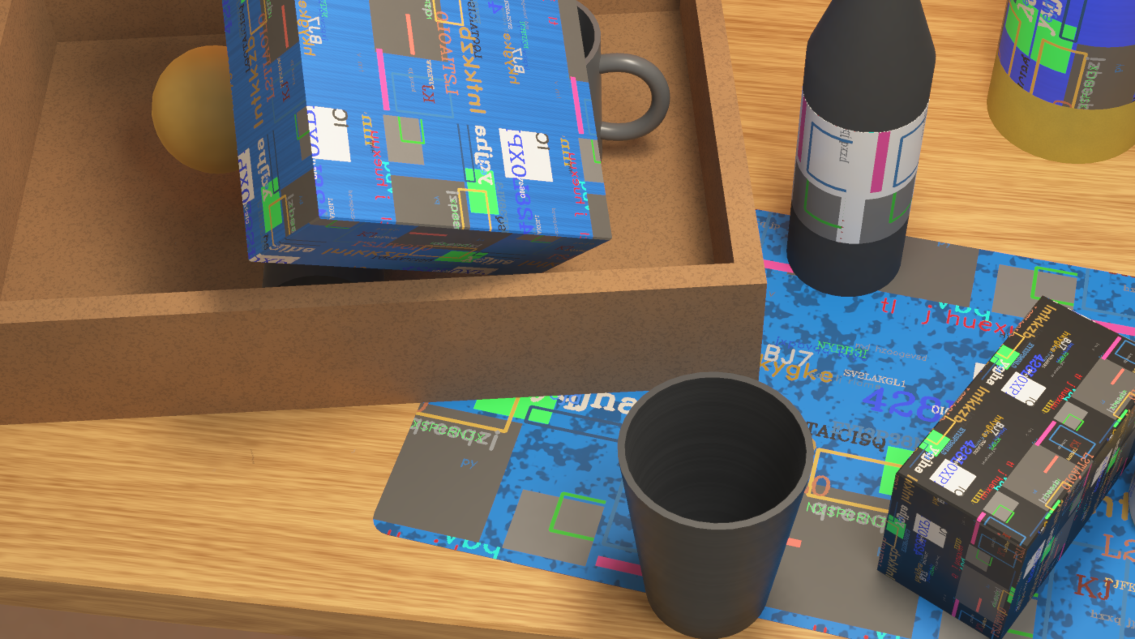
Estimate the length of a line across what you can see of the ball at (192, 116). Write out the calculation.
Physical span: about 6.0 cm
Endpoints: (186, 52), (198, 169)
Span in the image = sqrt((198 - 186)^2 + (169 - 52)^2) = 118 px
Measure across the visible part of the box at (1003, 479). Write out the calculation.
Physical span: about 14.6 cm
Endpoints: (920, 595), (1111, 331)
Span in the image = sqrt((1111 - 920)^2 + (595 - 331)^2) = 326 px
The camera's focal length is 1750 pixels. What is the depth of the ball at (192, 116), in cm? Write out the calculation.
Depth = focal length * physical span / span in the image = 1750 * 6.0 / 118 = 89.0 cm
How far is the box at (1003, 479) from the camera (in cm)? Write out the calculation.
Depth = focal length * physical span / span in the image = 1750 * 14.6 / 326 = 78.4 cm
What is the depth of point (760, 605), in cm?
76.6
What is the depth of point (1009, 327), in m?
0.886
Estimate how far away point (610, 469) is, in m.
0.835
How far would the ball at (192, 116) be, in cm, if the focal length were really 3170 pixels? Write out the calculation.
Depth = focal length * physical span / span in the image = 3170 * 6.0 / 118 = 161.2 cm
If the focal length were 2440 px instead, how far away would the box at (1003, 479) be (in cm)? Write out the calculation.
Depth = focal length * physical span / span in the image = 2440 * 14.6 / 326 = 109.3 cm
